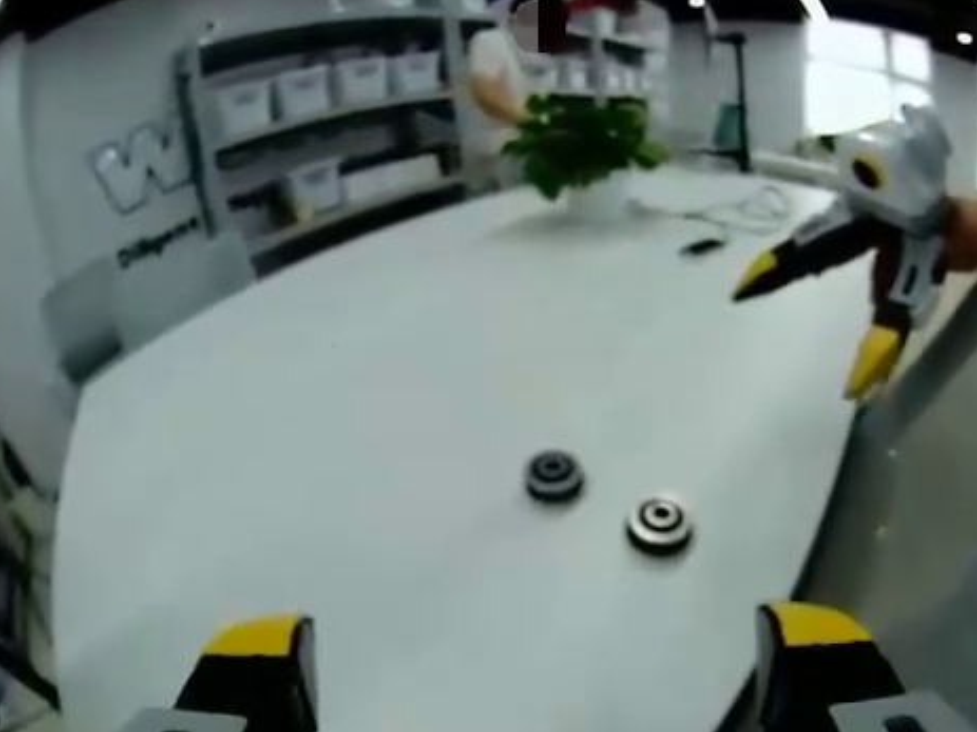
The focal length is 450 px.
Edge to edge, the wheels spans 1.6in.
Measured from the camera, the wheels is 12.2in away.
